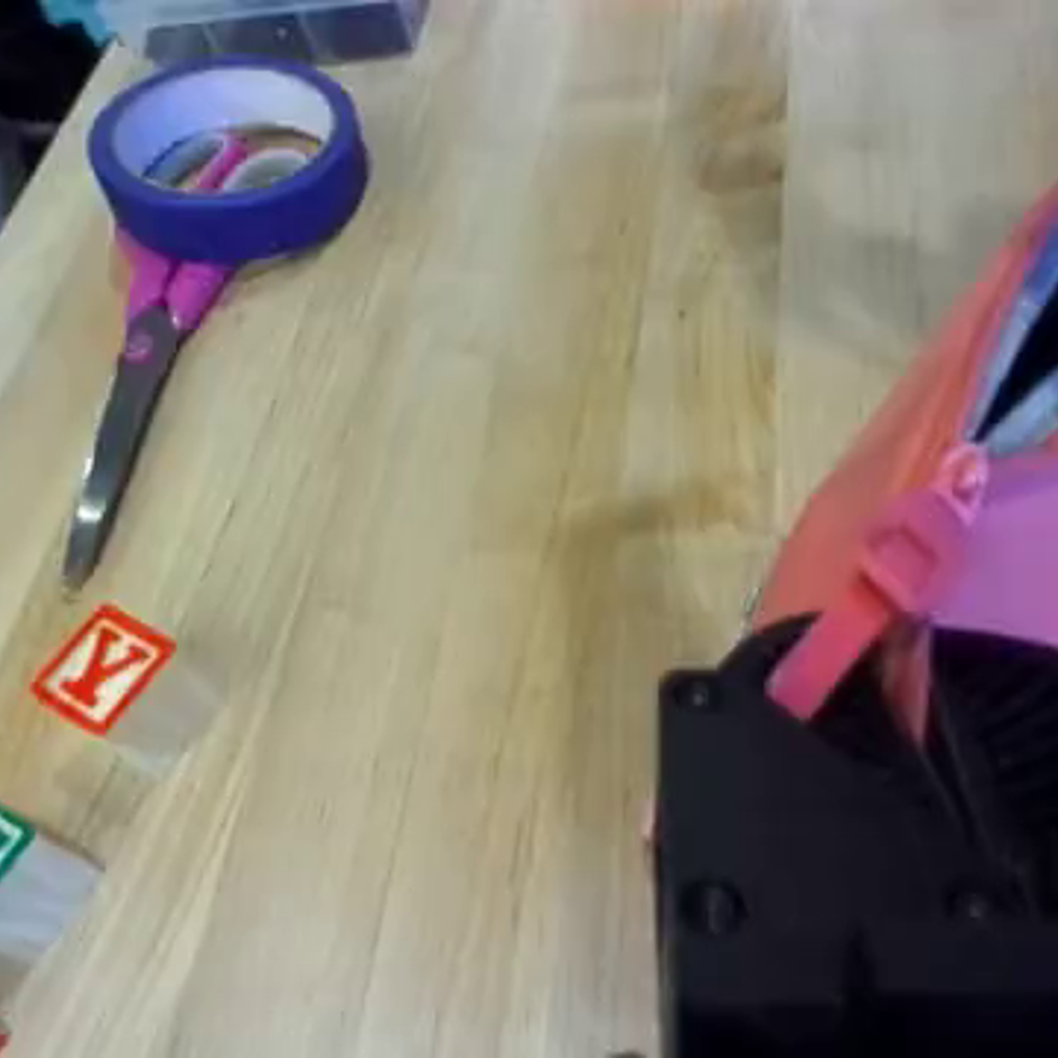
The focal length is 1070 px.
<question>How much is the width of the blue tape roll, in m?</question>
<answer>0.092 m.</answer>
